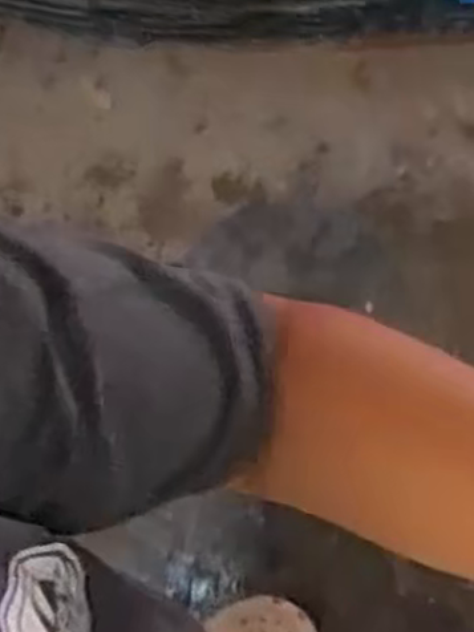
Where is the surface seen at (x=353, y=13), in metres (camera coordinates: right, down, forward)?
(0.172, -0.447, 1.382)

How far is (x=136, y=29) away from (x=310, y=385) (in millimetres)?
1164

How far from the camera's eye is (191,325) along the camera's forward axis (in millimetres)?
380

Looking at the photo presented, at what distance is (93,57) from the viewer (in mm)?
2002

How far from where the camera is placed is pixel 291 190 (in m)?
1.902

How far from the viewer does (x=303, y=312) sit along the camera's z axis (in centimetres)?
41.4

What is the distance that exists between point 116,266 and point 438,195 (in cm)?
143.7

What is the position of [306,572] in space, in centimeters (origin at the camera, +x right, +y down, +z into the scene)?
(10.5, 37.4, 146.4)

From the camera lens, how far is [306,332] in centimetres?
40.4

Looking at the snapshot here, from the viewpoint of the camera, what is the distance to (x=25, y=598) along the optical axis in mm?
338

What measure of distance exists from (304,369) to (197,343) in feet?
0.148

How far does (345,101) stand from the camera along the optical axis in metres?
1.764

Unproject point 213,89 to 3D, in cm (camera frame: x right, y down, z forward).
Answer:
(-4.7, -44.8, 188.8)

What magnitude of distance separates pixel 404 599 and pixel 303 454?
44.90 inches

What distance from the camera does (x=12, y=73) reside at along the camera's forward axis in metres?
2.089

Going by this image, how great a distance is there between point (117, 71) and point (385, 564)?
1121mm

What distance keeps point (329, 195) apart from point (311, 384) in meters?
1.482

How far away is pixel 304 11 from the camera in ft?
4.551
